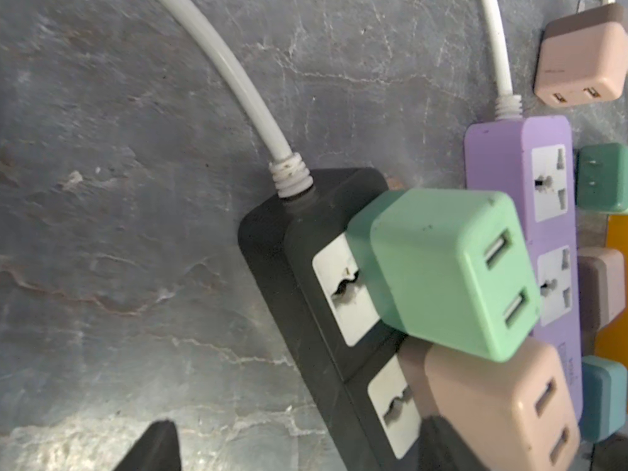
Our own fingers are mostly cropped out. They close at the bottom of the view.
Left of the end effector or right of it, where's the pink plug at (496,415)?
right
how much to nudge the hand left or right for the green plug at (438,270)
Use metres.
right: 0.040 m
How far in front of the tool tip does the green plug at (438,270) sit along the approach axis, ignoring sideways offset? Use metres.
0.031 m
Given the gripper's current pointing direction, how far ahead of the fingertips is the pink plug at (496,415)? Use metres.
0.024 m
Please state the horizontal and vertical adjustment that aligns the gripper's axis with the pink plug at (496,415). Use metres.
right: 0.062 m and down: 0.021 m
